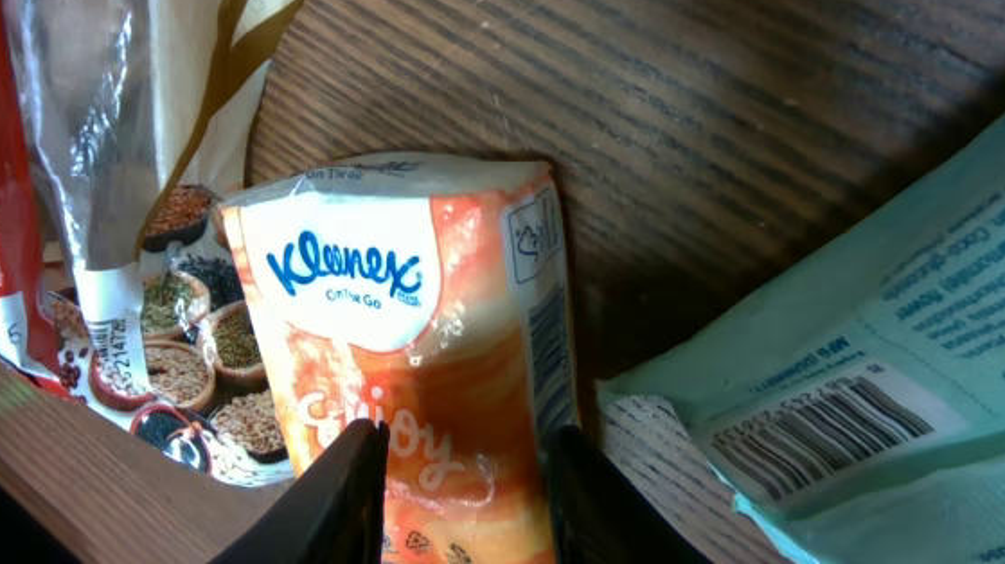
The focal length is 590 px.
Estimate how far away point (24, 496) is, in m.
0.247
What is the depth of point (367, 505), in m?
0.085
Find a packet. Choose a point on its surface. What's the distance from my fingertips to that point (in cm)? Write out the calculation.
Where the fingertips would meet: at (470, 452), depth ≈ 9.5 cm
Packet: at (398, 246), depth ≈ 8.3 cm
Ahead = object depth − fingertip depth = 8.3 − 9.5 = -1.2 cm
Right of the fingertips ≈ -1.0 cm
Down from the fingertips ≈ -3.4 cm
Straight-line distance = √(ahead² + right² + down²) = √((-1.2)² + (-1.0)² + (-3.4)²) = 3.7 cm
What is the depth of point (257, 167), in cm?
12.8
